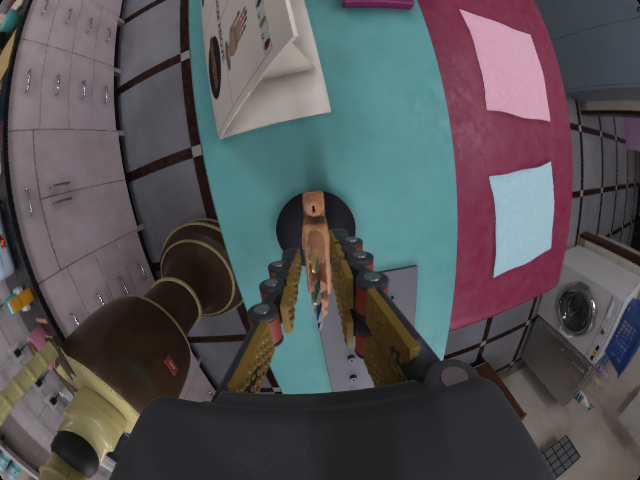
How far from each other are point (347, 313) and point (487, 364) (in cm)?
227.3

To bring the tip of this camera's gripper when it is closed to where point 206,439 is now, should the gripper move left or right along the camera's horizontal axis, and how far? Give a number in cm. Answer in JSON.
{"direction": "left", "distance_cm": 2.0}

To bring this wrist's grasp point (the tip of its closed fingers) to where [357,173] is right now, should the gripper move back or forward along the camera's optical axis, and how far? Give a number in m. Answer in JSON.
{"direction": "forward", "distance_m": 0.220}

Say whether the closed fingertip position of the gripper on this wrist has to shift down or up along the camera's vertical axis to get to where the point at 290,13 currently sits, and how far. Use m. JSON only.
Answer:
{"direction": "up", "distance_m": 0.157}

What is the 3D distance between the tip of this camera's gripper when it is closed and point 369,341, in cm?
7.7

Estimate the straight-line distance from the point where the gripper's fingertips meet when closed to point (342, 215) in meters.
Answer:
0.24

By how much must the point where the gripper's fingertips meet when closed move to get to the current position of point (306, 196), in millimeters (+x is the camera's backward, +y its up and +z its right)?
(-130, 75, -14)

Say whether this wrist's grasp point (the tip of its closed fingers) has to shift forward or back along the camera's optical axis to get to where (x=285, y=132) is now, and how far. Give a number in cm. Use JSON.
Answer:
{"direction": "forward", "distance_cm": 19.5}

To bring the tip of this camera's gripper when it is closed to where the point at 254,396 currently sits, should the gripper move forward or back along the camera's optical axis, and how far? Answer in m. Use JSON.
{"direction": "back", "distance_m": 0.118}

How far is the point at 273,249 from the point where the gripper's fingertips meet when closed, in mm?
269

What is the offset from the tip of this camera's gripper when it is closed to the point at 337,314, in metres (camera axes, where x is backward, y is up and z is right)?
(-0.295, -0.129, 0.038)

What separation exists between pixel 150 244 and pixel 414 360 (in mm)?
1602

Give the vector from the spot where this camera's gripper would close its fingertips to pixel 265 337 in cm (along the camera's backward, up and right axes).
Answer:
(7.4, -2.1, -2.0)

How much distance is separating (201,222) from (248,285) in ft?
2.69

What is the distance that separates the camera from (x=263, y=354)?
3.50 inches

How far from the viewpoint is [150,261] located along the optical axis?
126.3 centimetres

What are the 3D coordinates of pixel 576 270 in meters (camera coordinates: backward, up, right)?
(-1.070, -0.235, 1.978)

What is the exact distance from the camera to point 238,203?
0.40 metres

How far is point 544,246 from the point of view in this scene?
0.56m

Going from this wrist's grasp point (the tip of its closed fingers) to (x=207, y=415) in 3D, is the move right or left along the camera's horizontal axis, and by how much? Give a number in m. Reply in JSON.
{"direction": "left", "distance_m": 0.022}
